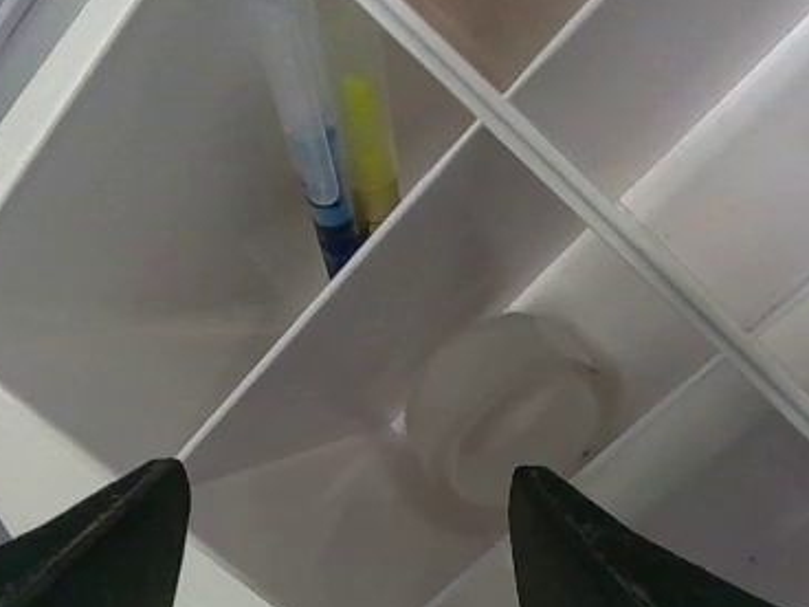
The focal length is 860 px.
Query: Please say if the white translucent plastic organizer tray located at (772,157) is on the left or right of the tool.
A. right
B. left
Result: A
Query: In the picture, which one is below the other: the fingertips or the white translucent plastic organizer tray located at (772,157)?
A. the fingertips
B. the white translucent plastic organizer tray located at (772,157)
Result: A
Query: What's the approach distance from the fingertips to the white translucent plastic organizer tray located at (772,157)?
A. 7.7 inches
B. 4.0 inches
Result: B
